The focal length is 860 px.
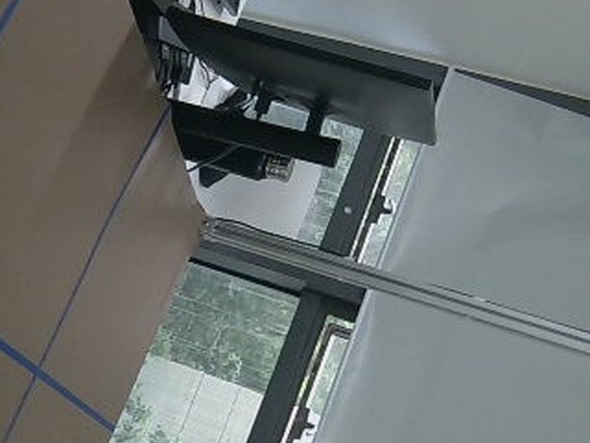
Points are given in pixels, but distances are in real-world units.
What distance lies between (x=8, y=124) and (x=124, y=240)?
39.6 centimetres

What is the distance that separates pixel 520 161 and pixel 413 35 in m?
0.580

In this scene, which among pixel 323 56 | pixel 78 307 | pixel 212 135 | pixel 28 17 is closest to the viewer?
pixel 28 17

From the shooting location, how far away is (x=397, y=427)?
270.5cm

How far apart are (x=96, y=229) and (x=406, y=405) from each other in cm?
186.2

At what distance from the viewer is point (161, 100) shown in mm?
1147

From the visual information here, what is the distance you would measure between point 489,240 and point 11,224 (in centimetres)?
238.6

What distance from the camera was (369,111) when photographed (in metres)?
1.183

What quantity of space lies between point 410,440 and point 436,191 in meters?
0.904

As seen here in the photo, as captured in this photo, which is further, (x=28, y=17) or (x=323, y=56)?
(x=323, y=56)

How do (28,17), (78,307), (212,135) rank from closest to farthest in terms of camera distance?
(28,17), (78,307), (212,135)

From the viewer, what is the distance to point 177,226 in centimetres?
137.1

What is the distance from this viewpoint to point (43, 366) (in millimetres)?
1026

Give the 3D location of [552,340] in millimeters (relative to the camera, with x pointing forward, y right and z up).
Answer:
(1411, 408, -191)

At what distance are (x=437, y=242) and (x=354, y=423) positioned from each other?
717 millimetres

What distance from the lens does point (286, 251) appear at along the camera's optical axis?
4.920 feet

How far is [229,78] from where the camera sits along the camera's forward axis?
125.7 centimetres

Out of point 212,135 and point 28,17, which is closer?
point 28,17

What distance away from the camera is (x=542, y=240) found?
9.934ft

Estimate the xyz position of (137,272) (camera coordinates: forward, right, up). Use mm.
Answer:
(1251, -233, -75)

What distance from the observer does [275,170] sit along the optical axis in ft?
4.922

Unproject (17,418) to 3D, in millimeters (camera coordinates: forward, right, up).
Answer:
(996, -334, -237)
